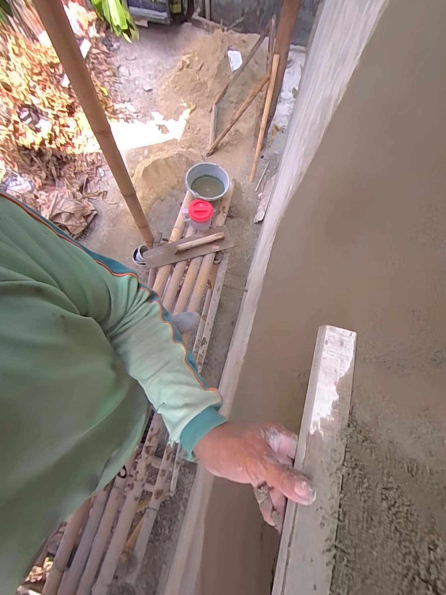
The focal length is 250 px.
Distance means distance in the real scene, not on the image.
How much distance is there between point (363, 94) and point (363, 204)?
56.6 cm

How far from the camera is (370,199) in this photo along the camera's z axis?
1302mm

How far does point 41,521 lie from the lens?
227 millimetres

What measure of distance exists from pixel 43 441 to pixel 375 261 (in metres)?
1.722

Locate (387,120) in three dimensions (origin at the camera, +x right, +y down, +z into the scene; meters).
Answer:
(0.634, -0.683, 0.964)

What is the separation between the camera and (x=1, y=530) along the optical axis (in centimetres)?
18.5

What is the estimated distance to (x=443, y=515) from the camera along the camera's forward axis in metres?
0.160

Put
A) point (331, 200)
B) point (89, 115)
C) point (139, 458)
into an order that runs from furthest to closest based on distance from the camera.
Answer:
1. point (331, 200)
2. point (139, 458)
3. point (89, 115)

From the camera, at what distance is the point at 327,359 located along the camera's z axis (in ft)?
1.012

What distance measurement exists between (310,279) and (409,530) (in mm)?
1764

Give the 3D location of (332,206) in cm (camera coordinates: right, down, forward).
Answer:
(63.5, -52.7, 144.8)

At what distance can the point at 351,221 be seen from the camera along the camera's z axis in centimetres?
144.4

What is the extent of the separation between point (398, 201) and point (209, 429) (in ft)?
4.723

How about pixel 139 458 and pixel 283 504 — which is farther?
pixel 139 458

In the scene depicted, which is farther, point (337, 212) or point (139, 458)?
point (337, 212)

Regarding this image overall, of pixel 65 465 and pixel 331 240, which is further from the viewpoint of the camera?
pixel 331 240

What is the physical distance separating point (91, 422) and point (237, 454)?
0.162 m

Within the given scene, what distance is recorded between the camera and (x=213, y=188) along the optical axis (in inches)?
59.55

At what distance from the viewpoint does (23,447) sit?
0.190 m

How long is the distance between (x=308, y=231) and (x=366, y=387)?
4.982 ft

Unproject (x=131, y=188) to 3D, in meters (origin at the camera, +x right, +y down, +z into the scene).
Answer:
(-0.414, -0.491, 1.126)

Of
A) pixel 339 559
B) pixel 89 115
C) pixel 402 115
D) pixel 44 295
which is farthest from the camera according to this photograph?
pixel 402 115

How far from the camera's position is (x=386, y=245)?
1419 millimetres
